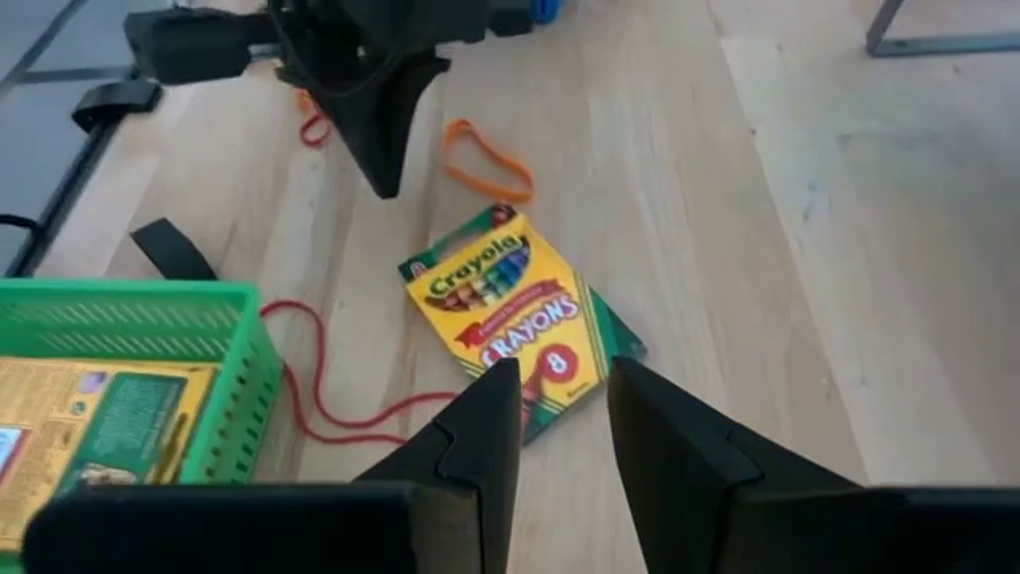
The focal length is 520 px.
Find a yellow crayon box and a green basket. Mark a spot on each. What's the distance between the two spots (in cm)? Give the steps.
Yellow crayon box: pixel (504, 300), depth: about 24.3 cm
Green basket: pixel (75, 319), depth: about 22.5 cm
Difference across the image: about 19.0 cm
Depth difference = 24.3 - 22.5 = 1.8 cm
Straight-line distance = sqrt(difference across the image^2 + depth difference^2) = sqrt(19.0^2 + 1.8^2) = 19.1 cm
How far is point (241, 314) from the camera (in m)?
0.21
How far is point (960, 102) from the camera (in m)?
0.30
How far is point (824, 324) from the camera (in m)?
0.24
